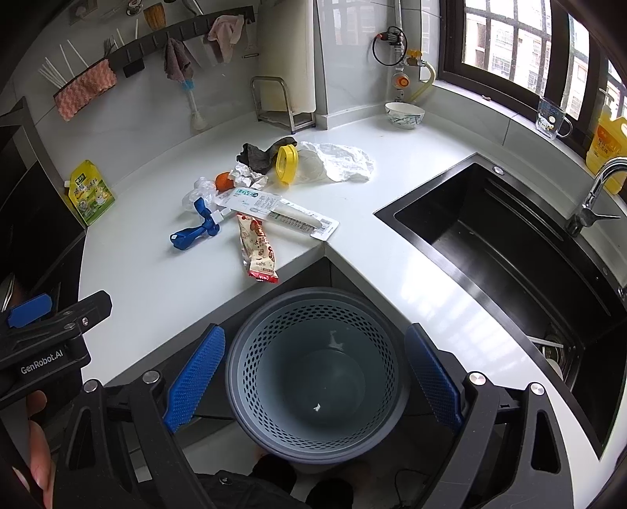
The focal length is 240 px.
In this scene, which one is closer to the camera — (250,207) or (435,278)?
(435,278)

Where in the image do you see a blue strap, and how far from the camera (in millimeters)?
(194, 231), 354 millimeters

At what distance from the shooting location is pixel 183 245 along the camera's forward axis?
0.355 meters

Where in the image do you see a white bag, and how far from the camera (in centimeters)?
(337, 161), 47.8 centimeters

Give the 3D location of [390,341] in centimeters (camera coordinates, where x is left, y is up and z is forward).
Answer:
(-11.2, -10.9, 33.1)

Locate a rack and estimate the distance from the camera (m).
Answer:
[282, 102], 0.535 m

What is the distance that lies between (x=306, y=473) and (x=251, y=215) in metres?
0.559

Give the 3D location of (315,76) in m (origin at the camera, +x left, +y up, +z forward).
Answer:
(-0.001, 0.496, 0.481)

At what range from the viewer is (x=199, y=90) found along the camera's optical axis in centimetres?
50.7

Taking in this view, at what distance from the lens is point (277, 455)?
0.242 metres

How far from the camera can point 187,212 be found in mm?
427

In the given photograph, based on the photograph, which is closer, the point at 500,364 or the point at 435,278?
the point at 500,364

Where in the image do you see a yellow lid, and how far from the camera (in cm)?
(286, 163), 39.1 cm

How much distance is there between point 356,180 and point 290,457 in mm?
468

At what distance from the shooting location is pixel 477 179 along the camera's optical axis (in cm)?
48.9

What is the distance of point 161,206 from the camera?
45.7cm

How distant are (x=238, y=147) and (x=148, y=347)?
534 mm

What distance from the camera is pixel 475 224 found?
0.563 metres

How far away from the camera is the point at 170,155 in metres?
0.587

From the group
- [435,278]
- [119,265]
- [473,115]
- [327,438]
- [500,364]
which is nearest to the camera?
[500,364]

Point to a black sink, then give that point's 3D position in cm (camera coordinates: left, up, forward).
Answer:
(510, 255), at (-53.7, 3.4, 50.3)

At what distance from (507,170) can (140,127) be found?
1035mm

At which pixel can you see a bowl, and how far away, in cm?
[404,114], 52.0 cm
